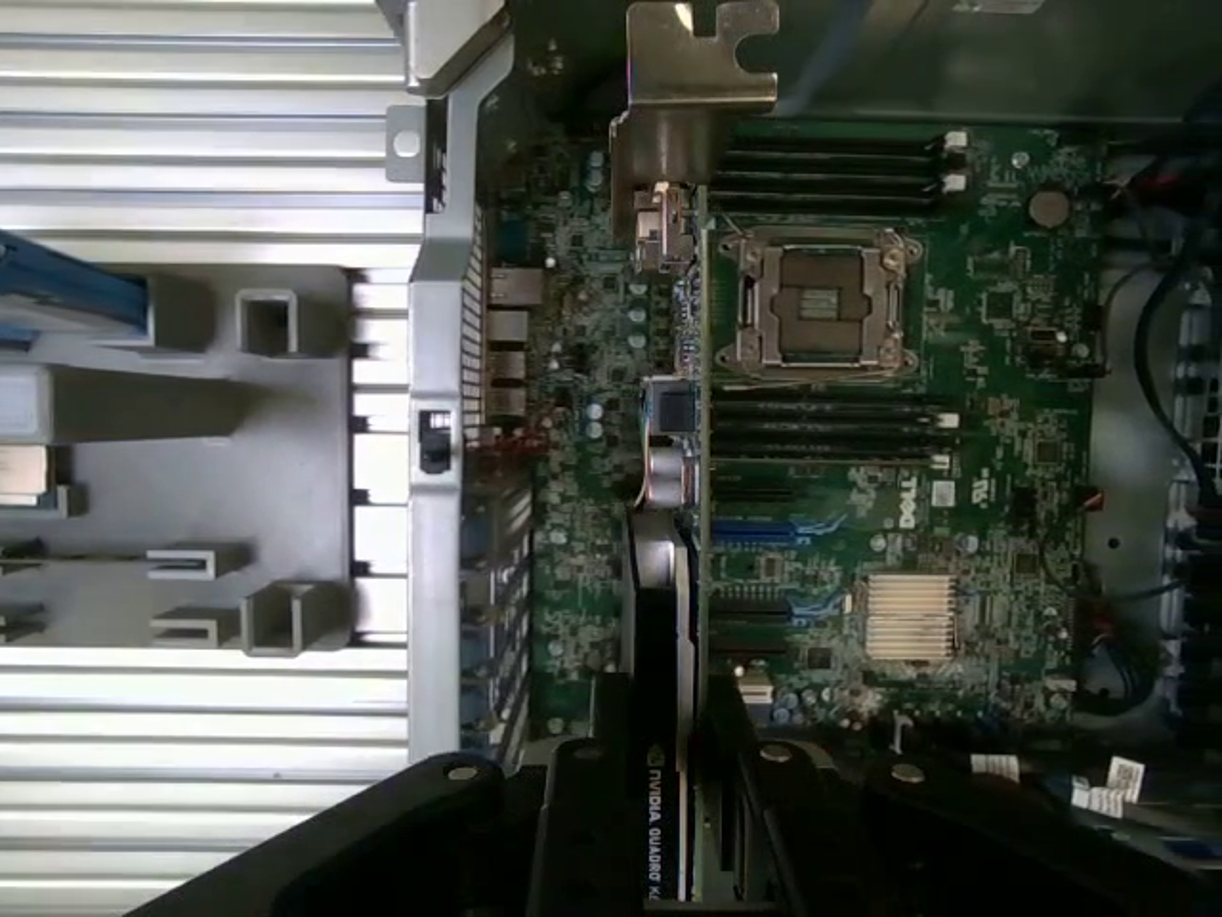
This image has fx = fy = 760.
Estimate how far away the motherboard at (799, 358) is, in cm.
38.5
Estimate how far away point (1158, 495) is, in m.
0.397
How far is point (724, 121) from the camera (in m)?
0.138
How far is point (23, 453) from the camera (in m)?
0.385
